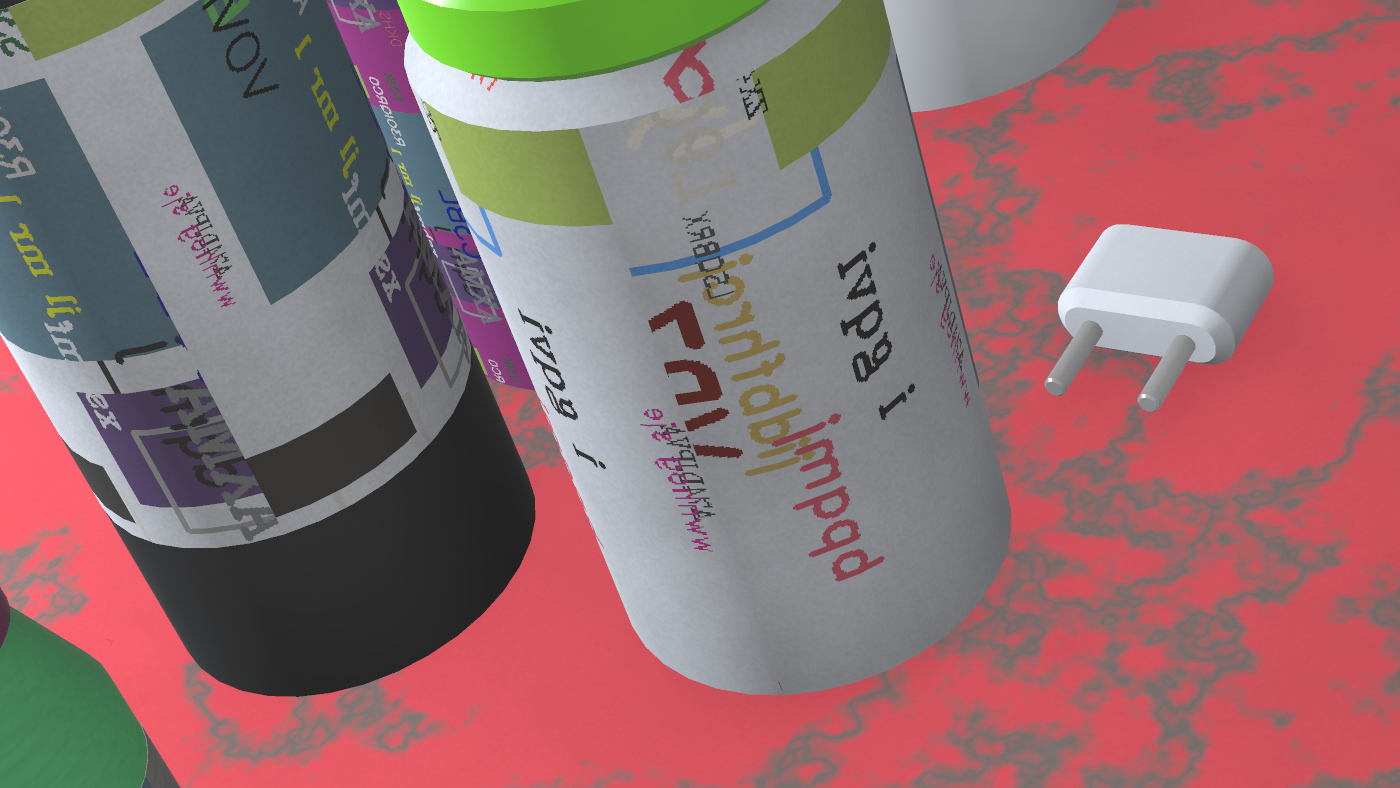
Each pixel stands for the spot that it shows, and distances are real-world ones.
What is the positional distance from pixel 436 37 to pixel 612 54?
2.8cm

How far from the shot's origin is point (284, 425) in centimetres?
39.4

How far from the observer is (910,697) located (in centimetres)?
39.2

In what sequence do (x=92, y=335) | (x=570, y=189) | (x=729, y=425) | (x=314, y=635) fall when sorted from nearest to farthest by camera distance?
(x=570, y=189), (x=729, y=425), (x=92, y=335), (x=314, y=635)

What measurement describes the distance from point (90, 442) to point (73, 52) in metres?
0.083

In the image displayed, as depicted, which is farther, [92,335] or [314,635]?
[314,635]

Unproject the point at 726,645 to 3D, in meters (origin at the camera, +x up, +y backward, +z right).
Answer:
(-0.043, -0.387, 0.004)

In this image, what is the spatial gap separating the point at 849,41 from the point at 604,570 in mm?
142

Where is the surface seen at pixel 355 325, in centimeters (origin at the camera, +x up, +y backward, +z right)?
(1.2, -39.5, -5.9)

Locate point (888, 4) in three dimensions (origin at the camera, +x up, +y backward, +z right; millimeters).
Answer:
(87, -512, 42)

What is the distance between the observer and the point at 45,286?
0.374 meters

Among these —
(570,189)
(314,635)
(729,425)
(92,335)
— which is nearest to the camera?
(570,189)

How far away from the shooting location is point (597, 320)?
344 mm

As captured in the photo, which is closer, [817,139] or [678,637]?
[817,139]

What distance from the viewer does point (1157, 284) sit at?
0.434 metres

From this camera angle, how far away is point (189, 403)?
1.271 ft

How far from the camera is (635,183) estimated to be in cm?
32.5

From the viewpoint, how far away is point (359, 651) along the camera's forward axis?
1.399 ft

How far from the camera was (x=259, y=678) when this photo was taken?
0.433 meters

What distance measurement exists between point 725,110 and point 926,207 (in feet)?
0.176

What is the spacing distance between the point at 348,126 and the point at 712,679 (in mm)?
113

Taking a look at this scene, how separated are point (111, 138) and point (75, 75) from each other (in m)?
0.012

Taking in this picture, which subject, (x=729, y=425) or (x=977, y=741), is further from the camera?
(x=977, y=741)
